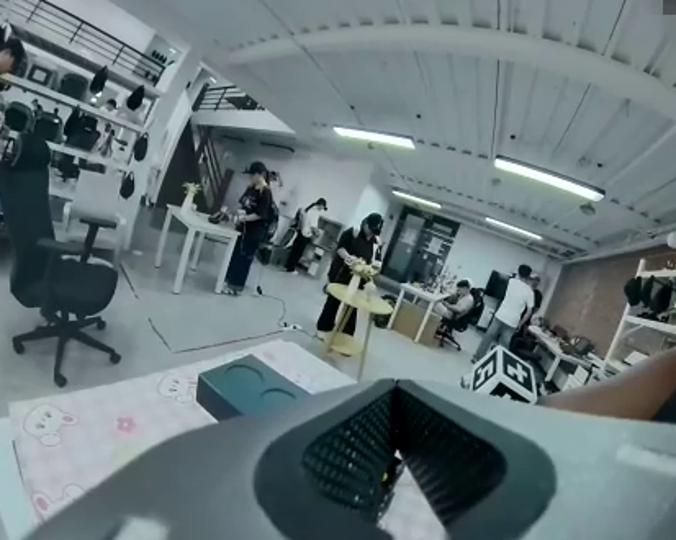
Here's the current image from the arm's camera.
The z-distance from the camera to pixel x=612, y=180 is 1.47 m.
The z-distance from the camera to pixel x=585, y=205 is 1.84 m.
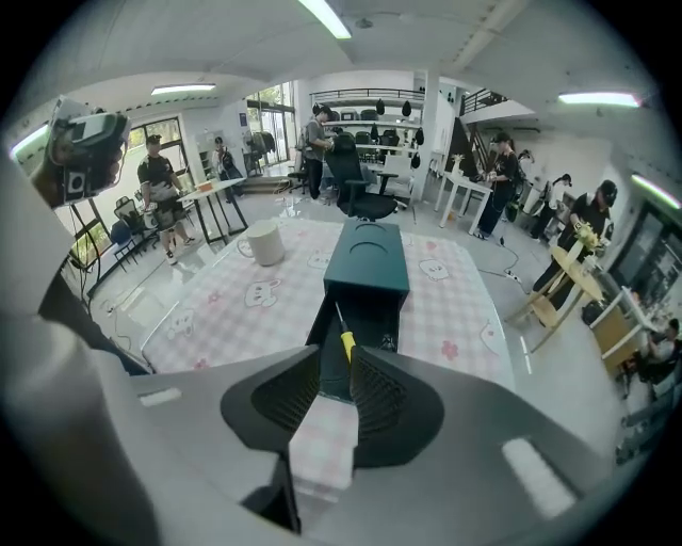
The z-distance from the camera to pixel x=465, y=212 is 2.60 m.
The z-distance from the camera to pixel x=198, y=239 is 2.17 m.
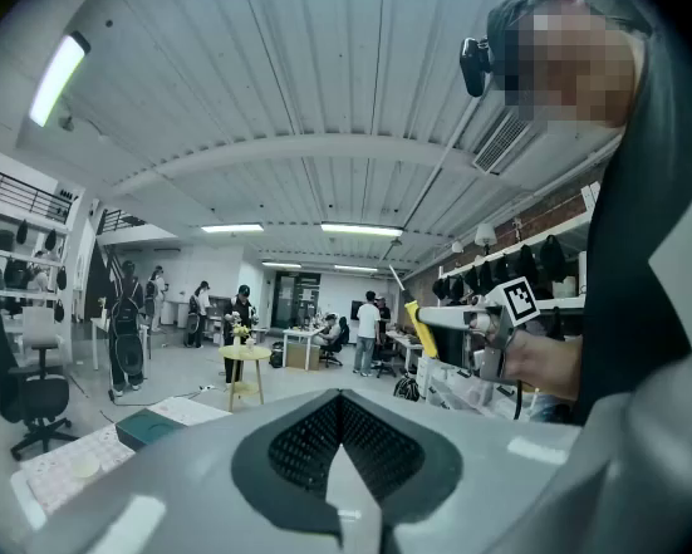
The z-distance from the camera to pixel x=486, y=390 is 1.12 m.
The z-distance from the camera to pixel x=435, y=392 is 1.82 m.
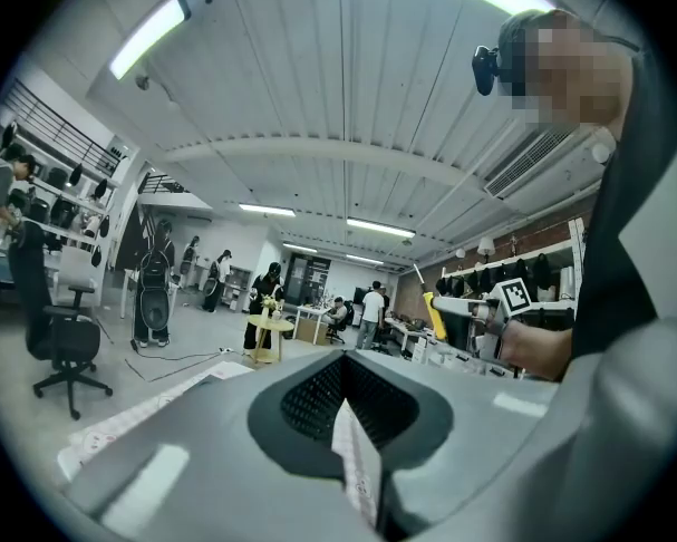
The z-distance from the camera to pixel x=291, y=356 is 2.64 m.
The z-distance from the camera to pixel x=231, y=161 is 2.16 m.
